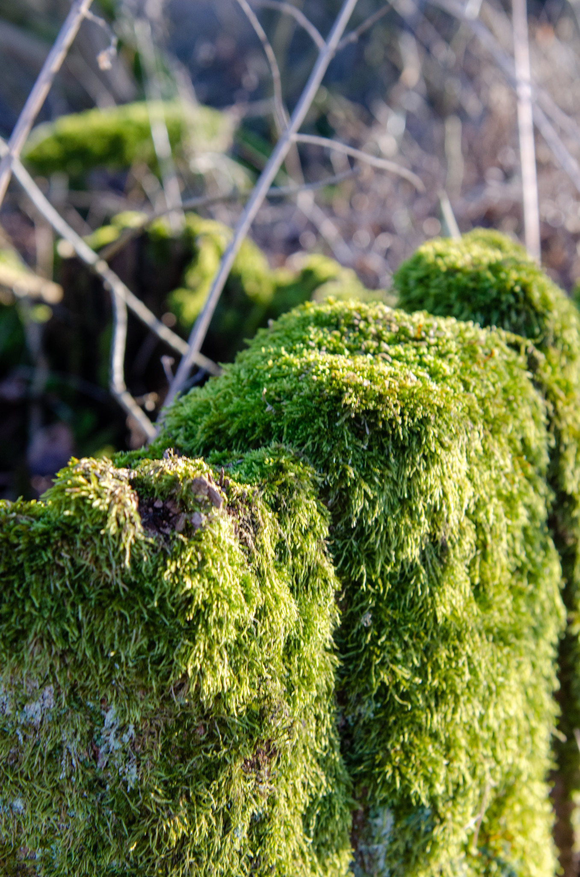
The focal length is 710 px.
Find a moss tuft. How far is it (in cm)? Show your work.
Location: (119, 138)
Endpoints: (23, 152), (229, 122)
Size in the image = sqrt((229 - 23)^2 + (152 - 122)^2) = 208 px
Real size ≈ 25.0 cm
Distance = focal length * real size / size in the image = 710 * 25.0 / 208 = 85.3 cm
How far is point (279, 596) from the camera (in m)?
0.28
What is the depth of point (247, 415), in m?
0.30
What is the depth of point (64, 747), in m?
0.26
